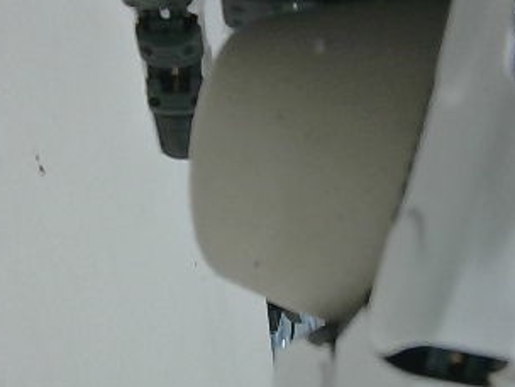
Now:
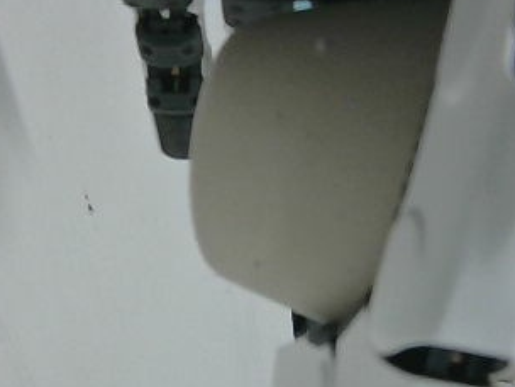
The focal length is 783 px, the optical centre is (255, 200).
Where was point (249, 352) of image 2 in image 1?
[220, 325]
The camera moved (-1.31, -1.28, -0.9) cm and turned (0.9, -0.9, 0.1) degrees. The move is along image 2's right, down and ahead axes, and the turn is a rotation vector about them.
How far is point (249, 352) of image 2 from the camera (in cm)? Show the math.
Same point in image 1: (220, 325)
Lens distortion: small
With the camera's turn undone = (220, 325) rotated by (-0.9, 0.9, -0.1) degrees = (232, 338)
Shift in x = 232 − 249 = -17 px
Pixels from centre = 232 − 255 = -23 px
Depth = (focal length × move right − pixels from centre × move ahead) / shift = (783 × (-1.31) − (-23) × (-0.9)) / (-17) = (-1025.73 − 20.7) / (-17) = -1046.43 / (-17) = 61.6 cm
